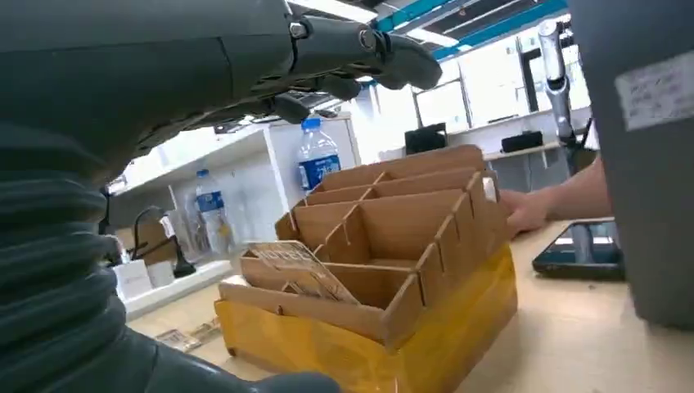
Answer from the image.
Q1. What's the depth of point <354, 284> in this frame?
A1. 21.8 cm.

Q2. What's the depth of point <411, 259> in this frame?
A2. 28.1 cm.

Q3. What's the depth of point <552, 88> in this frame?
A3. 169.4 cm.

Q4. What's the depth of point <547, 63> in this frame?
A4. 167.6 cm.

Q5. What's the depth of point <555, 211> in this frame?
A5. 48.9 cm.

